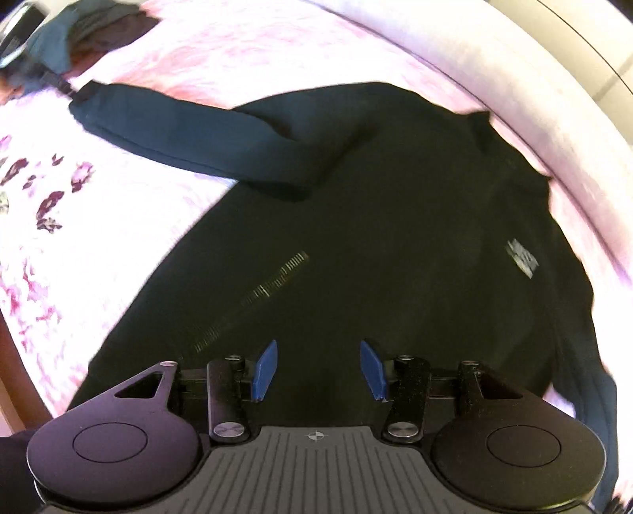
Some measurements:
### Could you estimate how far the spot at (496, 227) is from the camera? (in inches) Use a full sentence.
In camera coordinates, the spot at (496, 227) has a depth of 13in.

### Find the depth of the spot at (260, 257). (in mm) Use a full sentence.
The spot at (260, 257) sits 249mm from the camera.

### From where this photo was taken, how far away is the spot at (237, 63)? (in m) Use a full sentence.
The camera sees the spot at (237, 63) at a depth of 0.35m.

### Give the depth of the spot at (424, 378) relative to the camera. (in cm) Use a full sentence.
Along the camera's viewing axis, the spot at (424, 378) is 8cm out.

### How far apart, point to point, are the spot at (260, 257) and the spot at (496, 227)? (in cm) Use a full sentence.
Measured in 3D, the distance from the spot at (260, 257) to the spot at (496, 227) is 28cm.

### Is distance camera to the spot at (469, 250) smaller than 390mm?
Yes

